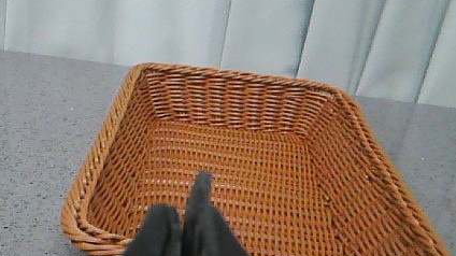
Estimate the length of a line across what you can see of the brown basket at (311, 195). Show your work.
Actual span ≈ 24.4 cm
Edge pixels: (93, 149), (432, 228)
Span in the image = √((432 − 93)² + (228 − 149)²) = 348 px
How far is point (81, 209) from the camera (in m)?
0.320
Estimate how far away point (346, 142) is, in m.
0.507
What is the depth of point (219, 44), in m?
0.765
